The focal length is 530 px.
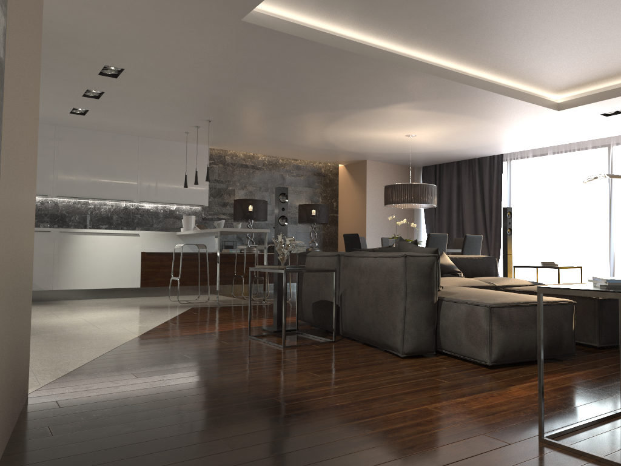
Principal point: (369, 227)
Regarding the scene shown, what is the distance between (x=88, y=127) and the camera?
25.6 ft

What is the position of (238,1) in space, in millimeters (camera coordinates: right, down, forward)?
(-945, -1640, 3871)

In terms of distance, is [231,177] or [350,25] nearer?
[350,25]

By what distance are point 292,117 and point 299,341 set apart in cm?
388

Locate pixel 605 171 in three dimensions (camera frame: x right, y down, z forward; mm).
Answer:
(3838, -913, 8660)

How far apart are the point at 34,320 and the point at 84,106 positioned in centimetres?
283

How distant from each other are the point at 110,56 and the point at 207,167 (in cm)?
245

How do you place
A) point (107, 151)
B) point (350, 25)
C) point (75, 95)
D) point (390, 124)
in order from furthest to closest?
point (107, 151)
point (390, 124)
point (75, 95)
point (350, 25)

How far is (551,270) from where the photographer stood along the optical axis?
30.4 ft

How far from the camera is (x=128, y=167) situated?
829 cm

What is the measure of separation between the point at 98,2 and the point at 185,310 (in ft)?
11.6

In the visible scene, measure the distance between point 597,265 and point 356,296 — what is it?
240 inches

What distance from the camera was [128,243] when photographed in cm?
792

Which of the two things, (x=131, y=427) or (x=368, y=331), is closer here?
(x=131, y=427)

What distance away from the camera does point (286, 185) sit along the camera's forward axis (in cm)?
1034

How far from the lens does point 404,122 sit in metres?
7.39

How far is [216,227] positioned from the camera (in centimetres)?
730

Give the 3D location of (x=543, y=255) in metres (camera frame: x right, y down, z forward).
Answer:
(3.09, 0.49, 9.44)

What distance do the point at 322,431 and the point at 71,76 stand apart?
203 inches

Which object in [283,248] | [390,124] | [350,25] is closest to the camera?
[283,248]

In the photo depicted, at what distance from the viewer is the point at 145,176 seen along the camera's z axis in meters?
8.44

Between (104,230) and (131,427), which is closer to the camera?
(131,427)

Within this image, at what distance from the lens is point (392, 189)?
25.8ft
